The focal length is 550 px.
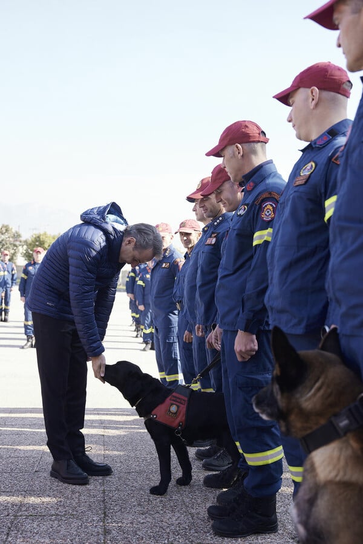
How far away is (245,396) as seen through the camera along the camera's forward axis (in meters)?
3.77

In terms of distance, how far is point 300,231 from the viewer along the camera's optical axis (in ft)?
8.92

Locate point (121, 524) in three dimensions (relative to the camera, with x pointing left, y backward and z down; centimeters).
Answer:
(40, -374, 171)

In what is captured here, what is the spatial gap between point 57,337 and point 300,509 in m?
3.25

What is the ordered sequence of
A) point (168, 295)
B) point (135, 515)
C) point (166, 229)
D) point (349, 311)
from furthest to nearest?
point (166, 229), point (168, 295), point (135, 515), point (349, 311)

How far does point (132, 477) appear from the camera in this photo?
4828 mm

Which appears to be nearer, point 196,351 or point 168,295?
point 196,351

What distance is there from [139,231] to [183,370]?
3097mm

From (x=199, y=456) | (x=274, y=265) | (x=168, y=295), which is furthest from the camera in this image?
(x=168, y=295)

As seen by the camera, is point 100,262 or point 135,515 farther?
point 100,262

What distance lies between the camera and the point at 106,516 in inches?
152

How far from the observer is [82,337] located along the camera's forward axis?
4.62m

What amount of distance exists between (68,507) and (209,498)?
1105 mm

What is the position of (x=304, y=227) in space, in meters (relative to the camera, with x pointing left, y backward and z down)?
(-0.60, -2.72, -0.22)

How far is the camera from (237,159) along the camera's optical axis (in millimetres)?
4281

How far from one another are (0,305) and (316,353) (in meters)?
22.8

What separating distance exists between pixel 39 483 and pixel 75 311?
1.43 meters

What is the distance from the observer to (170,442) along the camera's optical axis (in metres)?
4.61

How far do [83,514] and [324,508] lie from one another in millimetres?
2619

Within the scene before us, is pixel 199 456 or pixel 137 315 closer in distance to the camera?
pixel 199 456

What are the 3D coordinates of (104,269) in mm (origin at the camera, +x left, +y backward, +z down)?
(666, -4812, -18)

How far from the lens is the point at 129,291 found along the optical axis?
66.2 ft

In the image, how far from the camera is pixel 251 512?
370cm
